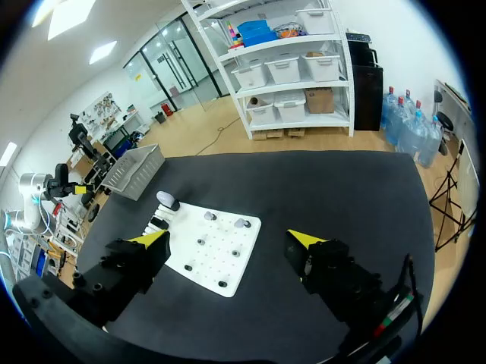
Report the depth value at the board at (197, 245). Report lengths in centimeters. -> Around 29.9cm.
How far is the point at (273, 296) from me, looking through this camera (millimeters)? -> Around 192mm.
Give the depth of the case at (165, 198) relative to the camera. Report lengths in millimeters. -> Around 354mm.
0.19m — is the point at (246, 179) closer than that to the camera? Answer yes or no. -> No.
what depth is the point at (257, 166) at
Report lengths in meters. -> Around 0.399m.
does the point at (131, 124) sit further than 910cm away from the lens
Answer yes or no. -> No.
